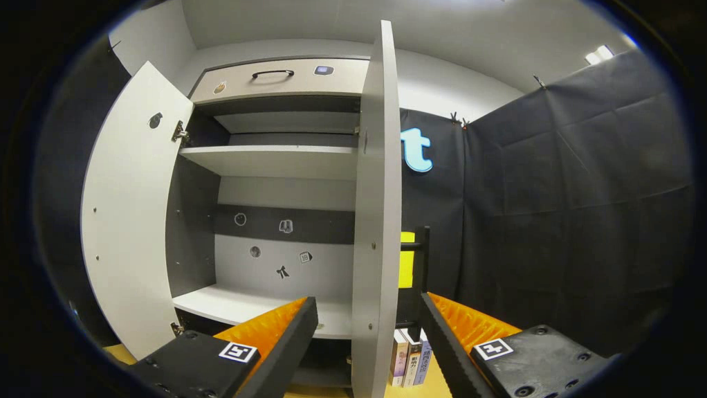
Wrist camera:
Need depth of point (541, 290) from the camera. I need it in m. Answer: 0.433
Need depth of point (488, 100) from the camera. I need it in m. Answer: 1.158
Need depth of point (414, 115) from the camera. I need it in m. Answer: 0.928
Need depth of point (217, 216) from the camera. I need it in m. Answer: 0.574
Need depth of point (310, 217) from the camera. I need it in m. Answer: 0.607
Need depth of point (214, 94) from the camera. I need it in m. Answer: 0.379
